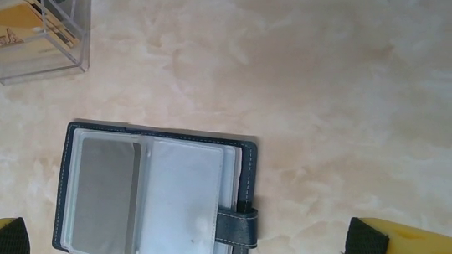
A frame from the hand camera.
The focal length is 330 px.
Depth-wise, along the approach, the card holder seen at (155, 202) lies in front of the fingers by 10.9 centimetres.
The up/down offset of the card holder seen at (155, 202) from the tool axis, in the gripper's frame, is 8.4 centimetres down.
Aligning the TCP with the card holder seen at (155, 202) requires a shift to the left.
